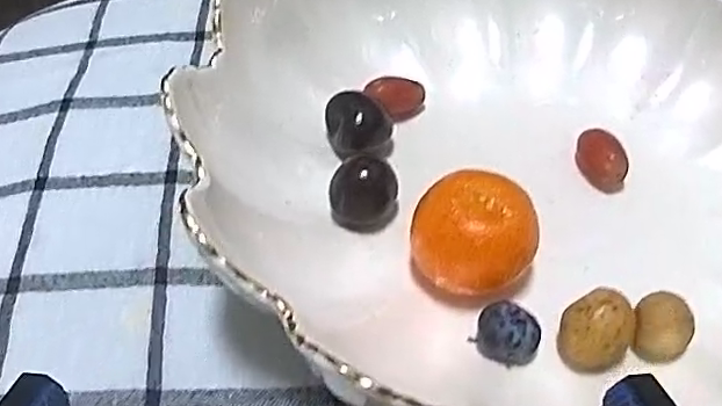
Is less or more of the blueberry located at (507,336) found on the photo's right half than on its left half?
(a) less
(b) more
b

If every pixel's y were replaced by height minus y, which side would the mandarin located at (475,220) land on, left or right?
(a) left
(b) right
b

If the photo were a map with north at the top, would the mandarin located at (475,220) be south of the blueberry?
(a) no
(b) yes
a

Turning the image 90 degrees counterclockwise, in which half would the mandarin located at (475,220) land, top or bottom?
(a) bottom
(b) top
b

